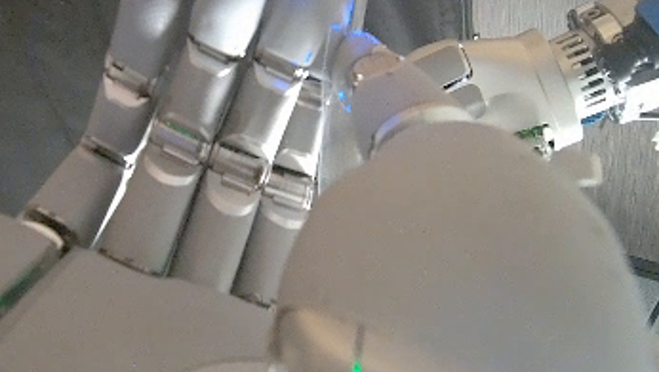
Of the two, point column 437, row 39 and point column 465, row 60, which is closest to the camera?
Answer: point column 465, row 60
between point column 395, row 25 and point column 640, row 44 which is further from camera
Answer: point column 395, row 25
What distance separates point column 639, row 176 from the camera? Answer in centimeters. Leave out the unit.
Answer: 205.5
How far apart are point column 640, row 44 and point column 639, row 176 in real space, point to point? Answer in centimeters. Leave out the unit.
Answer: 213.7
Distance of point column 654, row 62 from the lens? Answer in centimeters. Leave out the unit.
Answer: 21.6
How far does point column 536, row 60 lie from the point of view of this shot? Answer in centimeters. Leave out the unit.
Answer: 24.9
